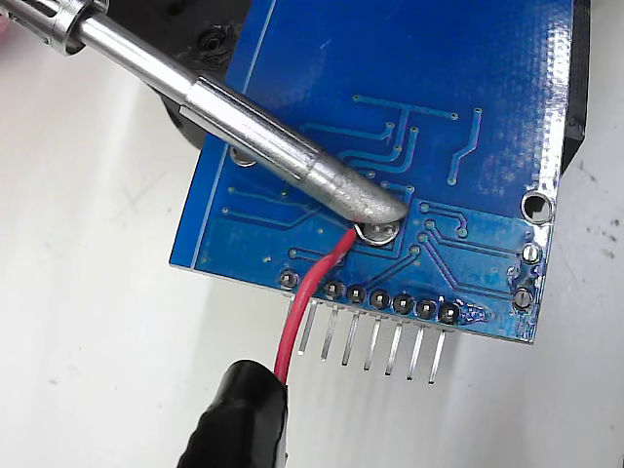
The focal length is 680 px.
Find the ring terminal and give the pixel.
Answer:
(378, 230)

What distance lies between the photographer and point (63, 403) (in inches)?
9.06

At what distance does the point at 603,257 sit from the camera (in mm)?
216

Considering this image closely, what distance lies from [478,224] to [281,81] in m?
0.059

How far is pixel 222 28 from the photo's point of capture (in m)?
0.173

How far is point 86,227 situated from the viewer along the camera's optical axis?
24.7 cm

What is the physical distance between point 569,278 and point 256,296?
108 millimetres

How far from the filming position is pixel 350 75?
15.9cm

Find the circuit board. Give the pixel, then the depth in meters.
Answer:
(410, 118), 0.154 meters

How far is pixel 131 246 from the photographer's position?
24.2 centimetres

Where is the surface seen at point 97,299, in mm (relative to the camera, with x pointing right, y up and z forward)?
(-87, -24, 238)

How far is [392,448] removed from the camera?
21.1 cm

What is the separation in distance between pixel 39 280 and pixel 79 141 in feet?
0.195

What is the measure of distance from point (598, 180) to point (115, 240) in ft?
0.590

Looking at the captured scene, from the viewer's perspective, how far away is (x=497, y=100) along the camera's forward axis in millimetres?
152

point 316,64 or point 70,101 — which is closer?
point 316,64

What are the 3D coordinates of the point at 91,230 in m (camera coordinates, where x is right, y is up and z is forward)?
(-0.092, 0.003, 0.246)

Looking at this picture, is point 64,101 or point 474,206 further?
point 64,101

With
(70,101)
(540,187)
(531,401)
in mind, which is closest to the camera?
(540,187)
